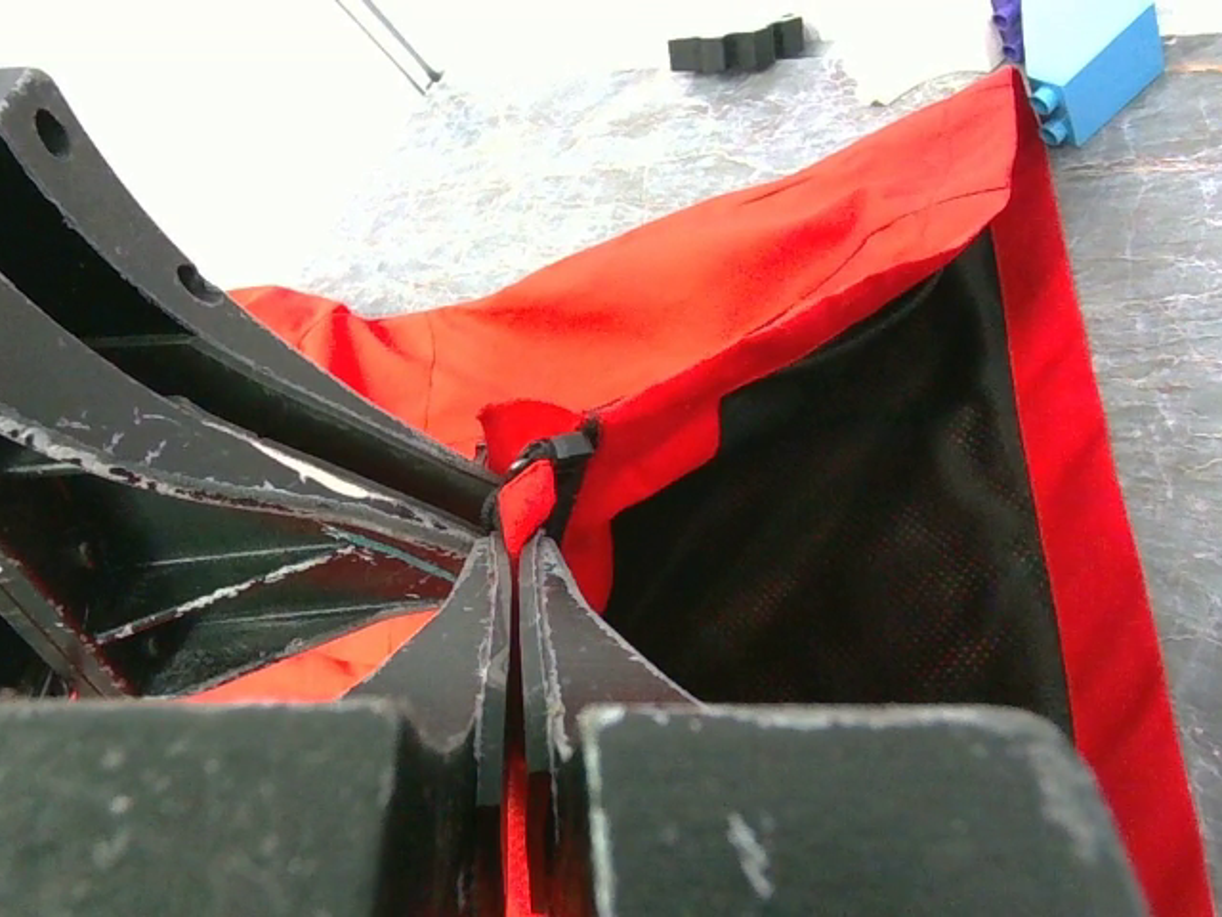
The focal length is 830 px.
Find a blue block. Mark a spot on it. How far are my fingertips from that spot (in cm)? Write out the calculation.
Where the fingertips would meet: at (517, 554), depth ≈ 15.0 cm
Blue block: at (1079, 100), depth ≈ 29.5 cm
Ahead = object depth - fingertip depth = 29.5 - 15.0 = 14.5 cm
Right of the fingertips ≈ 20.1 cm
Down from the fingertips ≈ -14.7 cm
Total distance = √(ahead² + right² + down²) = √(14.5² + 20.1² + (-14.7)²) = 28.8 cm
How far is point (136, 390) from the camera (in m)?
0.13
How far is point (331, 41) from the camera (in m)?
0.77
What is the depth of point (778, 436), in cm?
32.0
